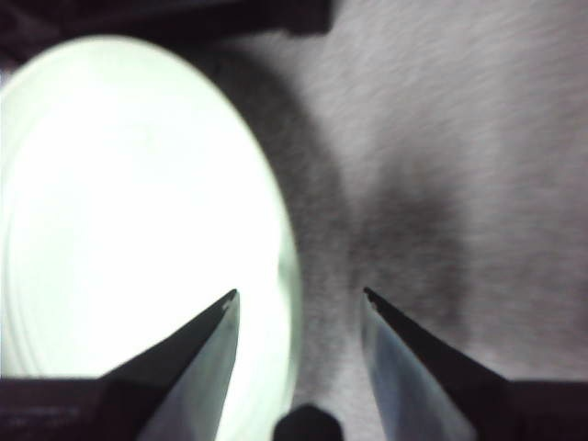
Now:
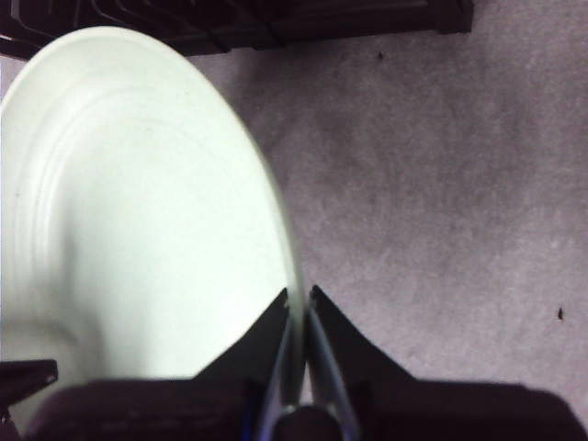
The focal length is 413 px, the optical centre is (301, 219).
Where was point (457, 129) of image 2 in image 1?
[320, 172]
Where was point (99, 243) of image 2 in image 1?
out of view
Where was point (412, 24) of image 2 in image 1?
[249, 20]
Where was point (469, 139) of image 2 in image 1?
[337, 188]
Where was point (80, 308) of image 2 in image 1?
out of view
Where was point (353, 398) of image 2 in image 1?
on the gripper
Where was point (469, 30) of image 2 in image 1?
[327, 28]
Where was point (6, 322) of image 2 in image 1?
out of view
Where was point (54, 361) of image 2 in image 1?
out of view
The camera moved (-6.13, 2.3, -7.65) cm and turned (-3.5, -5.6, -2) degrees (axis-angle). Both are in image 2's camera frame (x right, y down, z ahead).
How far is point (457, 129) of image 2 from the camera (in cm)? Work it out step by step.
Same point in image 1: (320, 172)
Lens distortion: small
Without the rotation = (320, 172) rotated by (3.5, 5.6, 2) degrees = (363, 147)
Parallax in x = 363 − 457 = -94 px
Pixels from centre = 363 − 301 = 62 px
Depth = (focal length × move right − pixels from centre × move ahead) / parallax = (413 × (-6.13) − 62 × (-7.65)) / (-94) = (-2531.69 − (-474.3)) / (-94) = -2057.39 / (-94) = 21.9 cm
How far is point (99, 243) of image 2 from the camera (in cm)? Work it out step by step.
Same point in image 1: out of view, so can't triangulate
Depth ≈ 20.8 cm
